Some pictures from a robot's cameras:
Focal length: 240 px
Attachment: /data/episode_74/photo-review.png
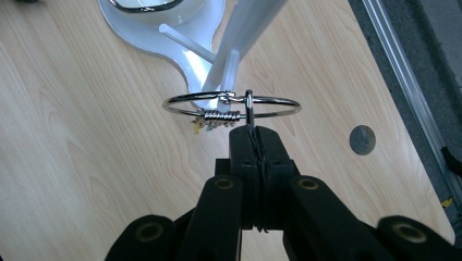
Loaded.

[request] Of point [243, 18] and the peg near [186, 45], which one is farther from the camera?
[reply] peg near [186, 45]
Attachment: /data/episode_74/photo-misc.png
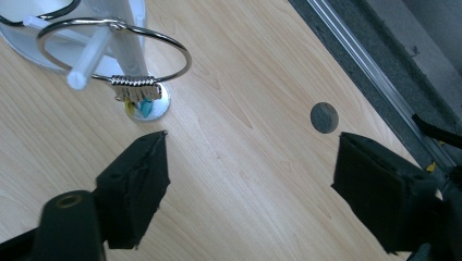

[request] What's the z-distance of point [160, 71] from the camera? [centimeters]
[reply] 31.8
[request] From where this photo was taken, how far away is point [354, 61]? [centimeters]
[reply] 113.9
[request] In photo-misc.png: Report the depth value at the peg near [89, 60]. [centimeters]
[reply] 9.7
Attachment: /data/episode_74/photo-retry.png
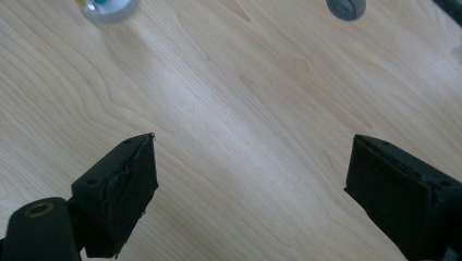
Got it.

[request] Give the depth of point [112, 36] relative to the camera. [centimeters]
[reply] 23.1
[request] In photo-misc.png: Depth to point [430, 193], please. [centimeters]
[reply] 6.2
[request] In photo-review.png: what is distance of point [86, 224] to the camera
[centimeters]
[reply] 30.3
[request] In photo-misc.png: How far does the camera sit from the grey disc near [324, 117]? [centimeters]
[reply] 36.8
